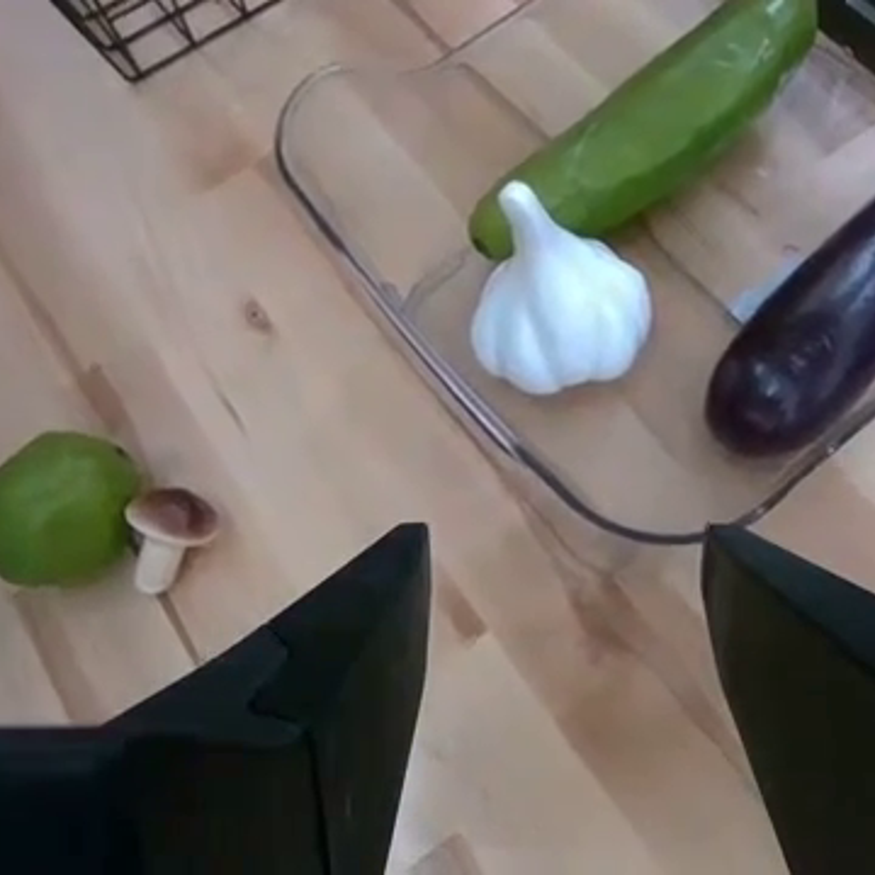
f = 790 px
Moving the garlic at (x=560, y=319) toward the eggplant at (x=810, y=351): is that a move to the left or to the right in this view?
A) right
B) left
A
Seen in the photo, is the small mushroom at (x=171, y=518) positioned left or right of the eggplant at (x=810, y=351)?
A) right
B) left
B
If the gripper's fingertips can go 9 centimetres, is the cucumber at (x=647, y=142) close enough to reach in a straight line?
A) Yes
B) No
B
